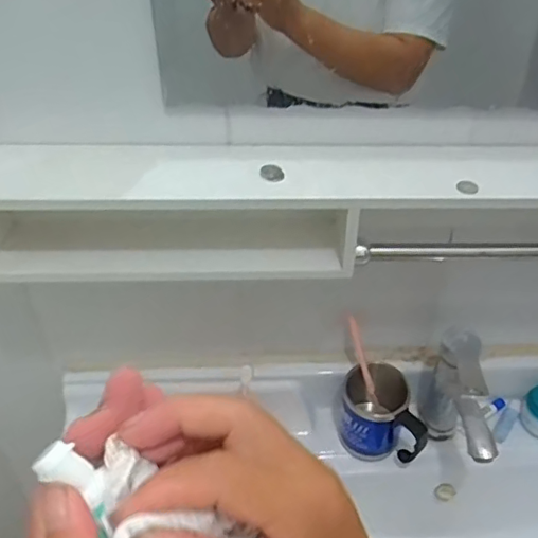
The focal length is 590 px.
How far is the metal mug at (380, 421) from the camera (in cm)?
77.6
